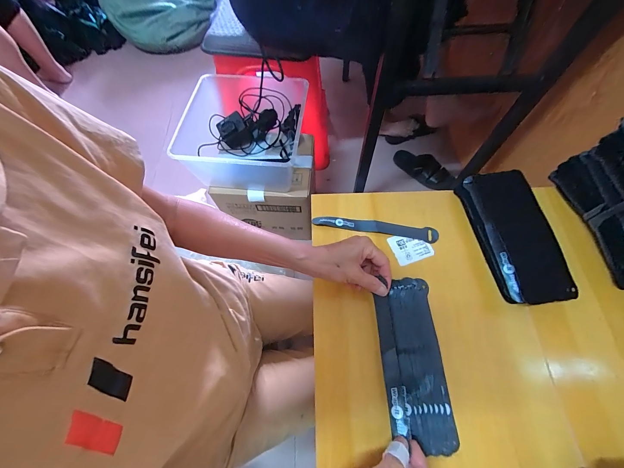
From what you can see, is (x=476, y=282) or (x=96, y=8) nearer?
(x=476, y=282)

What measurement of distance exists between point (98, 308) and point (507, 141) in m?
0.96

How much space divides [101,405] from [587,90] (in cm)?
97.8

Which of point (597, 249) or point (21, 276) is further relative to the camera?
point (597, 249)

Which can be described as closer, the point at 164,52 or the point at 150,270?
the point at 150,270

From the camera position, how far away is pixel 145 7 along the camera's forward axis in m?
1.50

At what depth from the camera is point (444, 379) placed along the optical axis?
333 millimetres

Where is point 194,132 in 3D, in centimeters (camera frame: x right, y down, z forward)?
(-35.4, -30.4, 78.9)

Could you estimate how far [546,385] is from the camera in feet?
1.11

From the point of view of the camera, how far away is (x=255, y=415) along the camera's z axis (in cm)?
39.6

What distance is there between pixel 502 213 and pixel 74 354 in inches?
19.95

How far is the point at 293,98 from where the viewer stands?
72.4cm

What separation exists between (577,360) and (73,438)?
1.706 feet

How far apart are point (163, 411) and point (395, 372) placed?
257 millimetres

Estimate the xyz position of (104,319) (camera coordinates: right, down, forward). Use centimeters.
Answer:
(-13.8, 5.7, 17.5)

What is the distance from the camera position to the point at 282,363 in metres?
0.45

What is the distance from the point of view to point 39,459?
0.14 metres

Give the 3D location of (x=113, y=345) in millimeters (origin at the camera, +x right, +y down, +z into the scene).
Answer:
(-135, 76, 179)

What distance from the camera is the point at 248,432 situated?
391 mm

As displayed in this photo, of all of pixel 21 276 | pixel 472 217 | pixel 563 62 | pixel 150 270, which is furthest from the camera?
pixel 563 62

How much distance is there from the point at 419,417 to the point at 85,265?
1.199 feet

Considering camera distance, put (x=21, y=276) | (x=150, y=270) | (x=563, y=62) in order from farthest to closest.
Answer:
1. (x=563, y=62)
2. (x=150, y=270)
3. (x=21, y=276)

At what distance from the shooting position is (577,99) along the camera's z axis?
24.42 inches
